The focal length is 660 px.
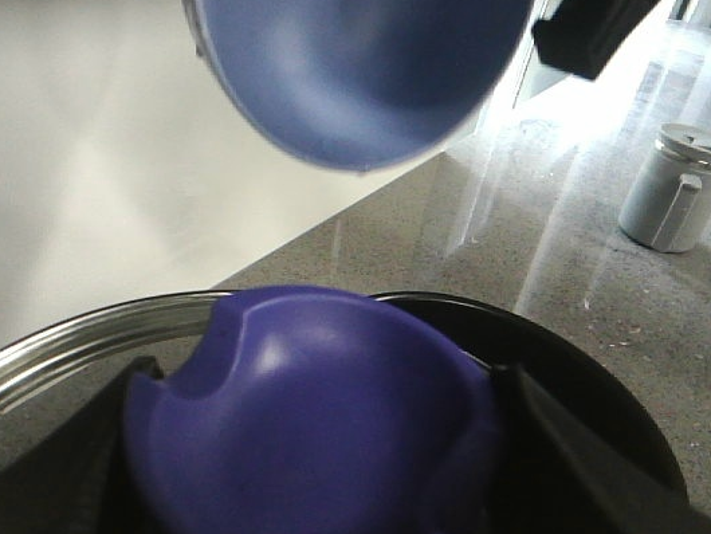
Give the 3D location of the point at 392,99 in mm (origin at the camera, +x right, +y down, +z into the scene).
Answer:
(18, -79, 309)

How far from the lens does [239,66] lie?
0.894 ft

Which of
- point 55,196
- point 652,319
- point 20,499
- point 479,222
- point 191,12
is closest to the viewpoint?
point 20,499

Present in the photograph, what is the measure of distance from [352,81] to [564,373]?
183 mm

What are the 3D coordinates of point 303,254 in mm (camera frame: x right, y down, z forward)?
(-48, -12, 612)

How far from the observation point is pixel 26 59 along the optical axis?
12.33 inches

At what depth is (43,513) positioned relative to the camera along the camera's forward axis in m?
0.067

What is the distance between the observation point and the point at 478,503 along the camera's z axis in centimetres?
9.6

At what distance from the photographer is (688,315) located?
65.0cm

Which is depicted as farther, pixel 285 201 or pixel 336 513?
pixel 285 201

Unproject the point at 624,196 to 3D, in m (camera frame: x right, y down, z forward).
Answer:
(0.344, -0.091, 0.863)

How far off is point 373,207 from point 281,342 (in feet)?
2.011

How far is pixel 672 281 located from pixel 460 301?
428 mm

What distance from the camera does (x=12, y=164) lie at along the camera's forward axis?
0.335 metres

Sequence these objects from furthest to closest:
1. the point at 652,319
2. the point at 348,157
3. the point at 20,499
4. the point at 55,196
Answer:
the point at 652,319
the point at 55,196
the point at 348,157
the point at 20,499

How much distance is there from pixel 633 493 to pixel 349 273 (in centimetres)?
52.4

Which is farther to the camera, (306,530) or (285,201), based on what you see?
(285,201)

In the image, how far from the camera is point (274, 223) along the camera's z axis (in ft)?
1.932

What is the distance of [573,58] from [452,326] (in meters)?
0.185

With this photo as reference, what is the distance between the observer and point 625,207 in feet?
2.556

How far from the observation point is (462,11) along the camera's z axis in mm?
304

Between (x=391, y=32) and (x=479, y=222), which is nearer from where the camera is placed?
(x=391, y=32)

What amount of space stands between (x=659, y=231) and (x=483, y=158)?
0.239 metres
